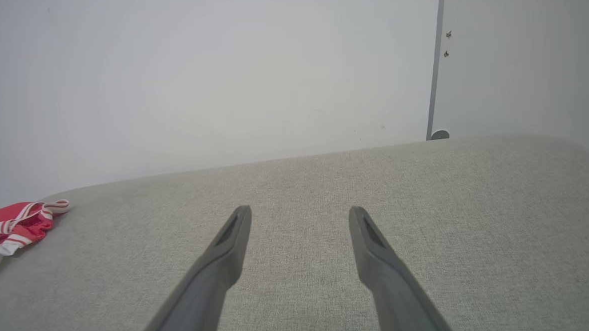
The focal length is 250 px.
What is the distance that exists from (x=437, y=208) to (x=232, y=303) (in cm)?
22.5

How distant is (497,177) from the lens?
284mm

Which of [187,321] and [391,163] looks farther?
[391,163]

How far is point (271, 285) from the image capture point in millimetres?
213

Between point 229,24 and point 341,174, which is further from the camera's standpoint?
point 229,24

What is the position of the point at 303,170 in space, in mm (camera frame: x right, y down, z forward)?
(13, 7, 387)

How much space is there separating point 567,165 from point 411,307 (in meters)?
0.38

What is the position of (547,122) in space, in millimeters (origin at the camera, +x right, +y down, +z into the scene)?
(619, -108, 582)

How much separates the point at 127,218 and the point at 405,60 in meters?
0.59

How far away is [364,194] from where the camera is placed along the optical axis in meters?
0.30

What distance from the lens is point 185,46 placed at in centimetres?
56.6

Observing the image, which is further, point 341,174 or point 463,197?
point 341,174

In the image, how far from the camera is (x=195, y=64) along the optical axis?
0.58 m

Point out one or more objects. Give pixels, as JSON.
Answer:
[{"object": "garment", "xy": [12, 227]}]

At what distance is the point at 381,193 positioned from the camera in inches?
11.52

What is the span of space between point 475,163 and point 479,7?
1.278 ft

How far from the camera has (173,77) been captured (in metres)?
0.60

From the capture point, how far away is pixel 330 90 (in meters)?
0.57
